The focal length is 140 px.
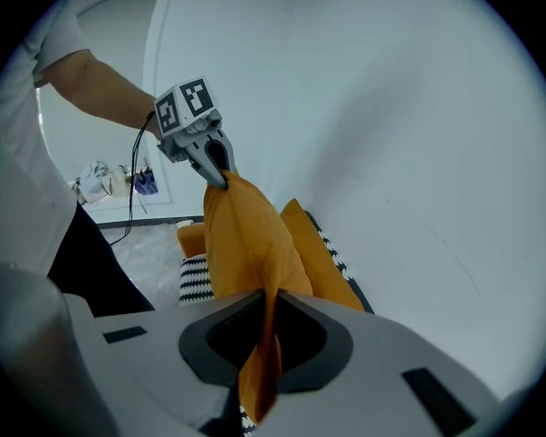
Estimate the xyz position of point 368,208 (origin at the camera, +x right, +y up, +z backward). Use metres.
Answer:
(0.310, 0.033, -0.390)

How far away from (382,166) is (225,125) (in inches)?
42.60

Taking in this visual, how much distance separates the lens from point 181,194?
3.931 feet

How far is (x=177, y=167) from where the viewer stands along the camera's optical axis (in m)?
1.024

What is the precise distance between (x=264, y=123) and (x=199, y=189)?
2.800 ft

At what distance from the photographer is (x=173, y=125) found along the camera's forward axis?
0.152m

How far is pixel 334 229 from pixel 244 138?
3.242 ft

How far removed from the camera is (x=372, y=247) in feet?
1.252

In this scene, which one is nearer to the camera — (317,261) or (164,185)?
(317,261)

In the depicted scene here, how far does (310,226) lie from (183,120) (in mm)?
525

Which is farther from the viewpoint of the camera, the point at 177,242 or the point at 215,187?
the point at 177,242

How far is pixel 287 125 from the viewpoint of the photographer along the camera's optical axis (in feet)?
2.796

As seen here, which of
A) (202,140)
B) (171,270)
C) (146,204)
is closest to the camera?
(202,140)

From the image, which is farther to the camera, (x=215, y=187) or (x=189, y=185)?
(x=189, y=185)

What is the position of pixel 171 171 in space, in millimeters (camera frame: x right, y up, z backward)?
(-908, 427, -1024)

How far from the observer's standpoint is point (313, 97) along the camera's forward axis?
1.811 feet

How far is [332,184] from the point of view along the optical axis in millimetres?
541

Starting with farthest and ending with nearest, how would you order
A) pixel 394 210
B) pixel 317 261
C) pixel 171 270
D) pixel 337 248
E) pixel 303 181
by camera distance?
1. pixel 171 270
2. pixel 303 181
3. pixel 337 248
4. pixel 317 261
5. pixel 394 210

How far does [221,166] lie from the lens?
268mm

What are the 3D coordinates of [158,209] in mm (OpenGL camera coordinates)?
(-1212, 101, -1200)

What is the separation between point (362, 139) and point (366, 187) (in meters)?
0.164

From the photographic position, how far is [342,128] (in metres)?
0.442

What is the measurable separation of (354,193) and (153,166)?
1.474m
